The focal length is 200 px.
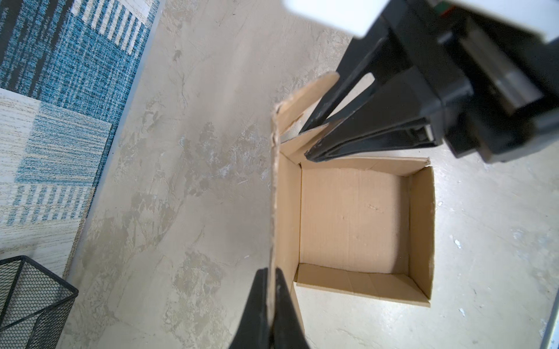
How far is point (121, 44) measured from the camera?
393 mm

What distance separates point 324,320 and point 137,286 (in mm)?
333

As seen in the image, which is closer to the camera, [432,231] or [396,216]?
[432,231]

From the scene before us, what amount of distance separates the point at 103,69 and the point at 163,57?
0.112 metres

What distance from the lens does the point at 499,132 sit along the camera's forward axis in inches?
3.61

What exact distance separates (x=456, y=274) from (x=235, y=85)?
1.384ft

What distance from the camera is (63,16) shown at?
307 mm

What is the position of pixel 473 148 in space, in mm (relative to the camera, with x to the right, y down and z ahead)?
(110, -10, 104)

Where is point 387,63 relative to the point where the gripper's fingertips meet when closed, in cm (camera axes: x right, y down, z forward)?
(6.8, -10.6, 1.5)

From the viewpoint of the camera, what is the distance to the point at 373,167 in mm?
270

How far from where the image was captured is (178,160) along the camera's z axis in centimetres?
36.5

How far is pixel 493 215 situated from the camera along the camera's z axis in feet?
0.839

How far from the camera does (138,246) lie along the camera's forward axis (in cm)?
36.8

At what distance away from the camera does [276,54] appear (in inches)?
13.41

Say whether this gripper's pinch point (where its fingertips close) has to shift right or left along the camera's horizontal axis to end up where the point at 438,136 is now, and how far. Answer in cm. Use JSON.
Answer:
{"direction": "right", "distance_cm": 9.5}

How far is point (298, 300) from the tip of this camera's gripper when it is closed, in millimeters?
250

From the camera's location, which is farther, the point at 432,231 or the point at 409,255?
the point at 409,255

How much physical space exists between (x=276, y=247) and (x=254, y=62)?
1.097ft

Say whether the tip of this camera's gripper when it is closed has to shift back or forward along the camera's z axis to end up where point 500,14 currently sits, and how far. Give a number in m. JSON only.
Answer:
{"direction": "back", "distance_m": 0.024}

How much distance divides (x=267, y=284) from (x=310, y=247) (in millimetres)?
239

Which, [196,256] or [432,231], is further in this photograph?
[196,256]

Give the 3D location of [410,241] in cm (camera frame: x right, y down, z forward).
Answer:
(19.4, 9.3, 26.6)

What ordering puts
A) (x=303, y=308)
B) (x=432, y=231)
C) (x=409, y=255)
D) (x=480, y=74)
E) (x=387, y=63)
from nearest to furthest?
(x=480, y=74) < (x=387, y=63) < (x=432, y=231) < (x=409, y=255) < (x=303, y=308)

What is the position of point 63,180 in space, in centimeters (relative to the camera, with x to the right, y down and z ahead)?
(-38.7, 2.1, 36.9)

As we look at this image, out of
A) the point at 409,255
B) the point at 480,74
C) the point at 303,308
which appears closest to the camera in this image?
the point at 480,74

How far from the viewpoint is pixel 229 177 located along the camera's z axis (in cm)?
34.0

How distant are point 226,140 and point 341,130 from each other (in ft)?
0.853
